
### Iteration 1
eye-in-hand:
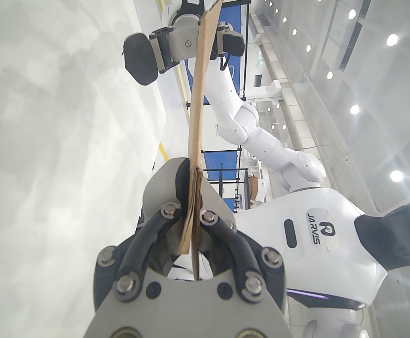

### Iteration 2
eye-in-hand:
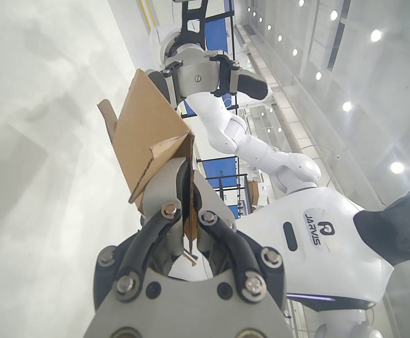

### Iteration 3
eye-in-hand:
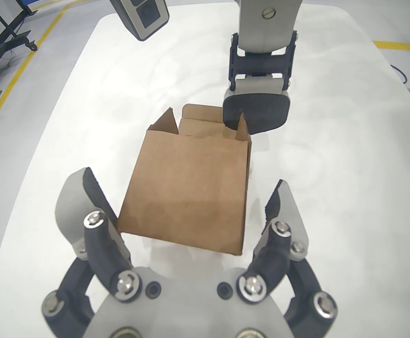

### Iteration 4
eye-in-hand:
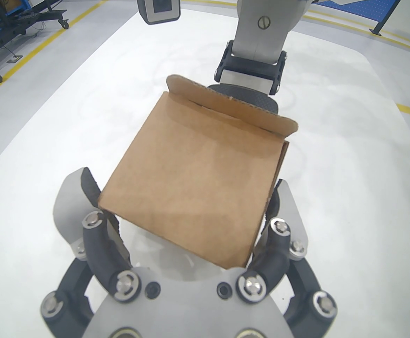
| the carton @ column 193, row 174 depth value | 0.10 meters |
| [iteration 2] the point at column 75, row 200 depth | 0.26 meters |
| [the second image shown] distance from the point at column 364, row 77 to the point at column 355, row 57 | 0.50 meters |
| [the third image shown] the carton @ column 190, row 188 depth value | 0.10 meters |
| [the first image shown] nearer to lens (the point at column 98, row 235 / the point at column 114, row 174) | the point at column 98, row 235 |
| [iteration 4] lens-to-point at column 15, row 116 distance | 0.96 meters |
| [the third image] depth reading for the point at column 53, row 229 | 0.18 meters |
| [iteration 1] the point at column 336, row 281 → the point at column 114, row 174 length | 0.53 meters |
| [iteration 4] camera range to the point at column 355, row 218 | 0.19 meters |
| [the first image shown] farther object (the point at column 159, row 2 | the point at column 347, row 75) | the point at column 347, row 75 |
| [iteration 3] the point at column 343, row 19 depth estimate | 0.35 meters |
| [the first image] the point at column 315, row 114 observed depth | 5.13 meters |
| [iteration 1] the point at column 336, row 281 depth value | 0.35 meters |
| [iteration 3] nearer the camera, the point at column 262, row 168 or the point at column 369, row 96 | the point at column 262, row 168 |
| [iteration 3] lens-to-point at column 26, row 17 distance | 1.99 meters |
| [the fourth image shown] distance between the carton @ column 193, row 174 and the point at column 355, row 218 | 0.20 meters |
